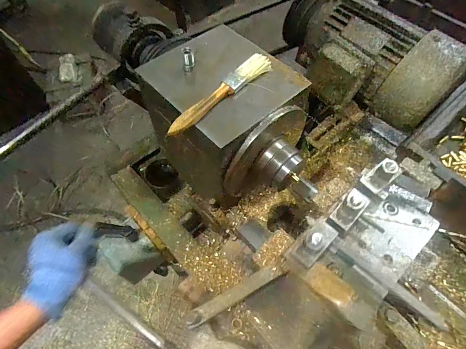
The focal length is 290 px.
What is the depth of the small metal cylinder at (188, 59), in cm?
37.0
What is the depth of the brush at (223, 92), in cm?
34.6
